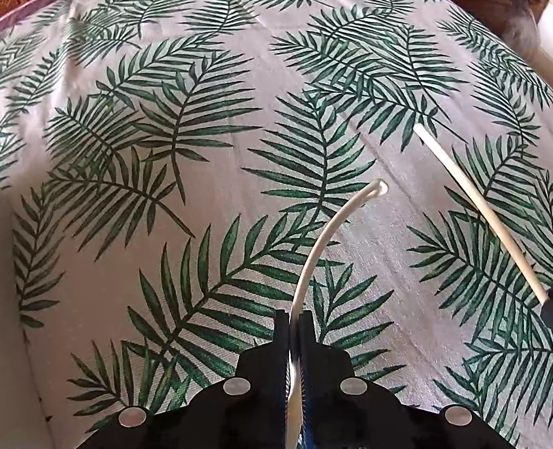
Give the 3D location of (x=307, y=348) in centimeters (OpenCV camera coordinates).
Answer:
(0.9, 3.8, 9.9)

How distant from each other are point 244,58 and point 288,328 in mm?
235

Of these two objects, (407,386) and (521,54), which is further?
(521,54)

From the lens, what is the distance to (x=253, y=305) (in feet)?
0.551

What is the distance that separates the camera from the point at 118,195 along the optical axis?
19.7cm

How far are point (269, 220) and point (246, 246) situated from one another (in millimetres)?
20

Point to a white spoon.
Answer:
(306,274)

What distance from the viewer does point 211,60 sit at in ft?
0.852

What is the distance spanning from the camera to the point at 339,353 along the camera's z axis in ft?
0.313

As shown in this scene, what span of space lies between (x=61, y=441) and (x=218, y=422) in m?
0.144

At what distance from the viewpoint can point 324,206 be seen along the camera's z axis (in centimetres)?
19.5

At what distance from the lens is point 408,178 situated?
0.206 meters

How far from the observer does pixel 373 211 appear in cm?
19.4

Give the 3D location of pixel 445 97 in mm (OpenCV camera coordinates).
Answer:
(143, -110, 247)

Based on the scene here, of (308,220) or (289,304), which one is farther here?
(308,220)

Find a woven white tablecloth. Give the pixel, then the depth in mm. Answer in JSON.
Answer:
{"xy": [240, 47], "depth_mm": 269}

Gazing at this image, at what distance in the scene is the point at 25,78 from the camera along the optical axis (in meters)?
0.268

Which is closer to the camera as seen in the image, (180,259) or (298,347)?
(298,347)

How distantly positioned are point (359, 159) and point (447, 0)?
0.371 metres
